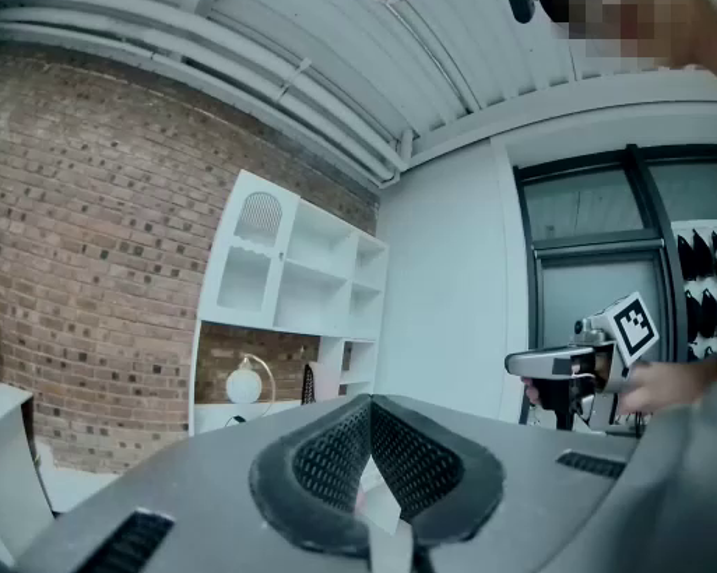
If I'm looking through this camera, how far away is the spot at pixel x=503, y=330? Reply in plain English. Maybe 3.1 feet.
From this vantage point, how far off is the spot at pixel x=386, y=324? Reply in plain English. 4.8 feet, roughly.
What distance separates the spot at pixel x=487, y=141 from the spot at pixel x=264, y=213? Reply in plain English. My estimate is 5.3 feet.
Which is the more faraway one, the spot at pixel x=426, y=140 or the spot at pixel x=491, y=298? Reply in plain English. the spot at pixel x=426, y=140
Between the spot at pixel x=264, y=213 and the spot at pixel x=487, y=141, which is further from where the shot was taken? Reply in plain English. The spot at pixel x=487, y=141 is the more distant one.
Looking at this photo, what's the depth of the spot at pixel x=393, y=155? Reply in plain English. Around 4.5 feet.
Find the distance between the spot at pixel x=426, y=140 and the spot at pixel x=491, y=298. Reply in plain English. About 4.6 feet apart.
